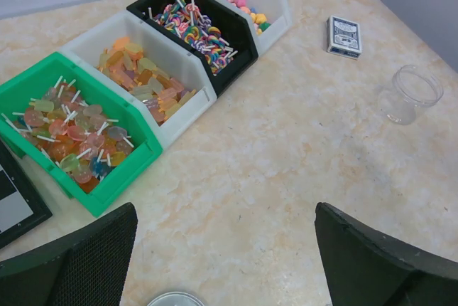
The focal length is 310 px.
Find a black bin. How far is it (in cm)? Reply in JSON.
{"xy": [230, 23], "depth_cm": 49.7}
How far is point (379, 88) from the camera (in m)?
0.581
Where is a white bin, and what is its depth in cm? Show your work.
Pixel: (175, 60)
Endpoints: (97, 25), (197, 118)
Apparent span = √((197 - 97)² + (118 - 25)²) = 137 px
Actual span ≈ 18.9 cm
Distance from the camera = focal length × actual span / apparent span = 310 × 18.9 / 137 = 42.8 cm
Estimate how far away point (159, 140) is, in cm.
40.4
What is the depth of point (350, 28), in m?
0.619
